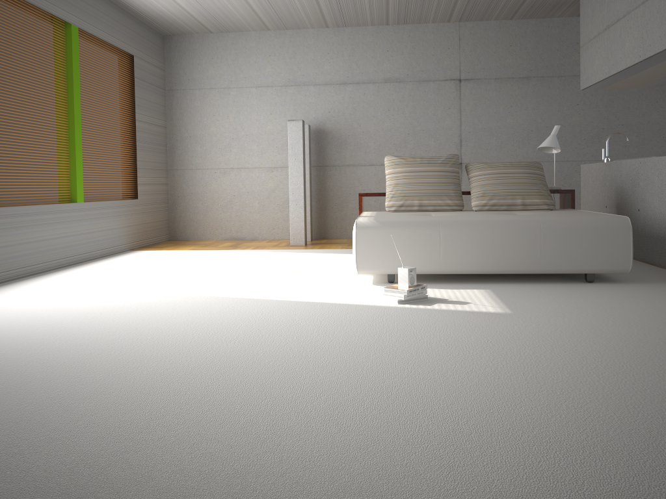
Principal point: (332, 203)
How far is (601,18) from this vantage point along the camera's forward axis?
6603 millimetres

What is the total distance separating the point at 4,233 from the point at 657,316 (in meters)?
5.11

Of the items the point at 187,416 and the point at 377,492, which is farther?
the point at 187,416

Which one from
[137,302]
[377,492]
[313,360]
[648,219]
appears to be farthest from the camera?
[648,219]

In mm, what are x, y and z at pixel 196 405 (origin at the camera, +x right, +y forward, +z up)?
(-505, 2121, -747)

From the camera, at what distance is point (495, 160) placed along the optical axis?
27.5ft

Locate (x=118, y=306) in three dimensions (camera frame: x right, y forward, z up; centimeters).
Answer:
(-148, 395, -71)

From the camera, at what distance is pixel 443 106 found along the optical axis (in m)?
8.42

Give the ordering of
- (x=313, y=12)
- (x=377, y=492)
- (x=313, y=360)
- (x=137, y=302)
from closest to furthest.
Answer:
(x=377, y=492)
(x=313, y=360)
(x=137, y=302)
(x=313, y=12)

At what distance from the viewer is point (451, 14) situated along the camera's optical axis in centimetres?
798

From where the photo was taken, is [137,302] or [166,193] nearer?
[137,302]

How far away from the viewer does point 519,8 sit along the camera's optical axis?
7.76 metres

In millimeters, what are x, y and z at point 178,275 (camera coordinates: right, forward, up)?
(-1417, 5273, -663)

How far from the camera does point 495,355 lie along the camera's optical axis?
2666 millimetres

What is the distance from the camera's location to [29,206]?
17.8 feet

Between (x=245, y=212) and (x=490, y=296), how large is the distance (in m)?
5.32

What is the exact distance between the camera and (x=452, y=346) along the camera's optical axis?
2828 mm

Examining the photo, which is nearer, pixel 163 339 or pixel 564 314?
pixel 163 339

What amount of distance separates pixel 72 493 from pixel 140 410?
0.56 metres

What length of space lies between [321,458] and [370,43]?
750cm

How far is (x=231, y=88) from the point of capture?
8711 millimetres

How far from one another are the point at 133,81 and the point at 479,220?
5433 mm

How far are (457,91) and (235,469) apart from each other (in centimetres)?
747
